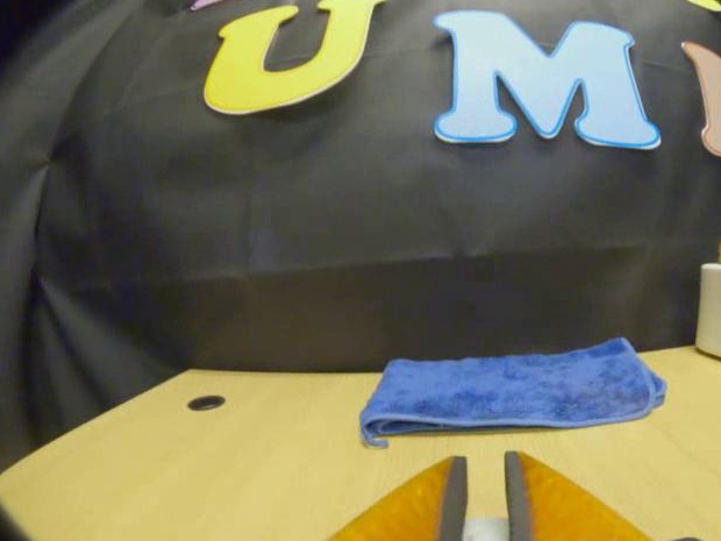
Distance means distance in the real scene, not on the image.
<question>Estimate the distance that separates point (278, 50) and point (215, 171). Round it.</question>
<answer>28cm</answer>
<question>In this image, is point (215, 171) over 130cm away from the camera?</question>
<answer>No</answer>
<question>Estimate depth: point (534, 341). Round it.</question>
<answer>50cm</answer>
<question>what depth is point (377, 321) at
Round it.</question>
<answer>54cm</answer>
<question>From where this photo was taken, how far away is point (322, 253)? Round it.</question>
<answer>55cm</answer>
